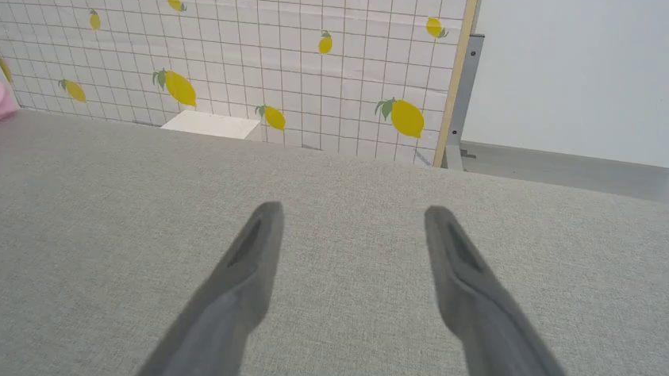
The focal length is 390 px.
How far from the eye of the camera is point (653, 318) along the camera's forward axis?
0.890 feet

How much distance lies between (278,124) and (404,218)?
718mm

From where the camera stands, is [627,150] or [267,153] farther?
[627,150]

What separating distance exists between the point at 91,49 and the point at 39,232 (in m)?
0.895

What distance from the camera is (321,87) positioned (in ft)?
3.048

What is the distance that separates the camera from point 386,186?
0.401 metres

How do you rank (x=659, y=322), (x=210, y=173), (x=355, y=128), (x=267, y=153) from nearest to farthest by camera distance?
(x=659, y=322) → (x=210, y=173) → (x=267, y=153) → (x=355, y=128)

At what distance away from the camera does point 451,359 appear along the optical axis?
0.239 meters

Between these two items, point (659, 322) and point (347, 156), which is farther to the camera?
point (347, 156)

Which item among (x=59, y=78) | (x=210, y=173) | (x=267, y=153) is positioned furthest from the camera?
(x=59, y=78)

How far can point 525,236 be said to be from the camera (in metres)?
0.340

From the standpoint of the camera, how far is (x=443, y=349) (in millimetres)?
244

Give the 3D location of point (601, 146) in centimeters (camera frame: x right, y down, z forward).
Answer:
(69.7, -10.8, 100.3)

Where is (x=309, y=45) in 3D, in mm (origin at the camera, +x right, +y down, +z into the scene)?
(-56, -322, 879)

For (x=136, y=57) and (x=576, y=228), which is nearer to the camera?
(x=576, y=228)

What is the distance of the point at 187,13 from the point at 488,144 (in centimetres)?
83.7

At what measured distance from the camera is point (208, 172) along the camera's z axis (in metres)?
0.406

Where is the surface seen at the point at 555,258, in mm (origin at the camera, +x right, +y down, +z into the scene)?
(180, 58, 317)

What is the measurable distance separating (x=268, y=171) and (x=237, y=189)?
0.046m

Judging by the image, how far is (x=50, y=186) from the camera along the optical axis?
1.229 ft

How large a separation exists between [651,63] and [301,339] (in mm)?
1043

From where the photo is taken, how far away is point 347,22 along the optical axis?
2.730 feet

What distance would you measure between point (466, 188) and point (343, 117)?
0.589 m
